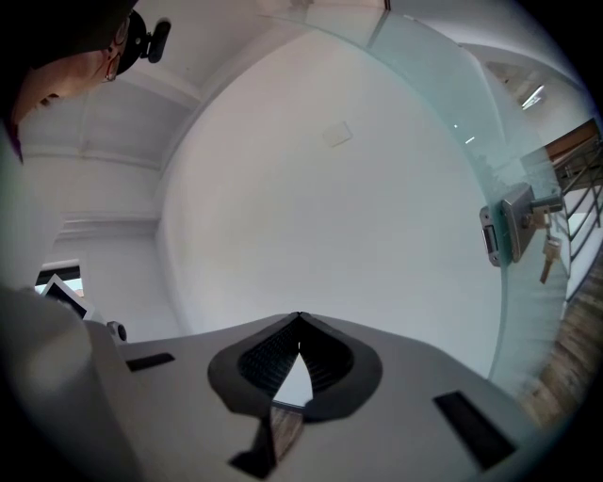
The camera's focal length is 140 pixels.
How far back from the lens is point (275,255)? Report lengths in m.
0.589 m
I'd like the distance from the camera to point (230,302). Report lengths in m.
0.736 m
how far away is point (318,237) from the camera in this shot
Report lengths in m.
0.511 m
Tell me the distance from the viewpoint to point (198,239). Report lengths in m.
0.827 m
What's the depth of point (289,136) in this frame? Report lengths in m.
0.527 m
the depth at point (412,166)? Report lengths in m.
0.373 m
Tell me if point (372,157) is beyond 0.31 m from the camera. Answer yes or no.
yes
